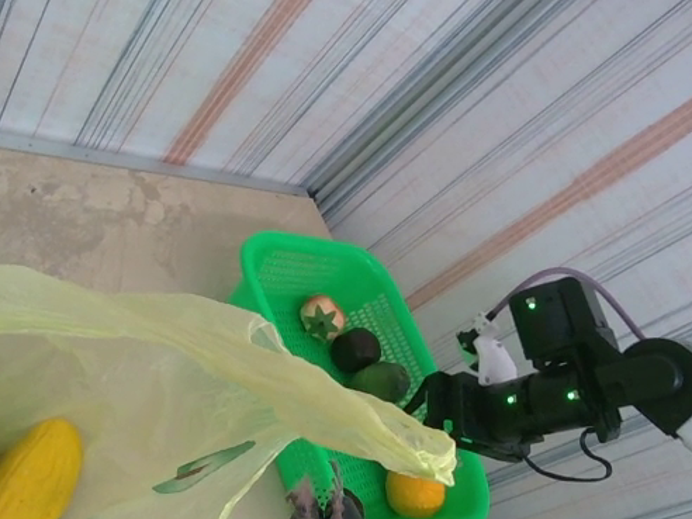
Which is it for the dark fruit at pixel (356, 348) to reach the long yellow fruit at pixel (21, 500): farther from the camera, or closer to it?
closer
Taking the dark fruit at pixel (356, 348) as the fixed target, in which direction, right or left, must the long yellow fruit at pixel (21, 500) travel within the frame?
right
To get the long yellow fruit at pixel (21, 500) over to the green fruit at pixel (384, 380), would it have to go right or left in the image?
right
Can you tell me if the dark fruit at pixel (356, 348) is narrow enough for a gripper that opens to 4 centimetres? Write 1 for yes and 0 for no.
0
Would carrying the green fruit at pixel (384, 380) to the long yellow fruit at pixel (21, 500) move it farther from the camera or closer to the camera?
closer
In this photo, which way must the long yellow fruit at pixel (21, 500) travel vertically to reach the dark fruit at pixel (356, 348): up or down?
up
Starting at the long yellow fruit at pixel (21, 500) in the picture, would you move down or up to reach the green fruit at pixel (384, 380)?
up
